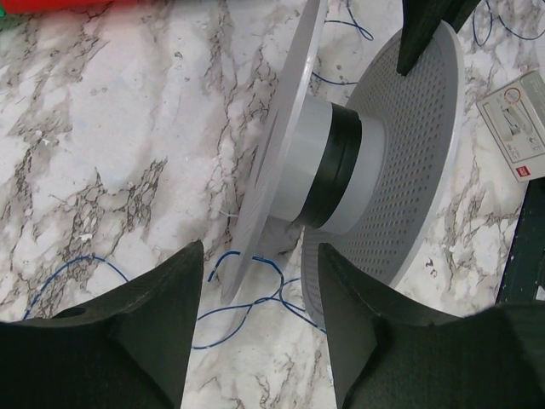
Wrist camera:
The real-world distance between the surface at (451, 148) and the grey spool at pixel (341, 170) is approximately 0.064 m.
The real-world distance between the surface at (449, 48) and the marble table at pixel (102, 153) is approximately 0.267 m.
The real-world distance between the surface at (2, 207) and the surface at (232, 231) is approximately 0.183 m.
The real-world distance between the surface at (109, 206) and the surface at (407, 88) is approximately 0.243 m.
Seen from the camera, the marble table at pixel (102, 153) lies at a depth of 0.286 m.
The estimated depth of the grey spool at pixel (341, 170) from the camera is 0.182 m.
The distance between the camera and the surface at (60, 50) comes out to 0.289 m.
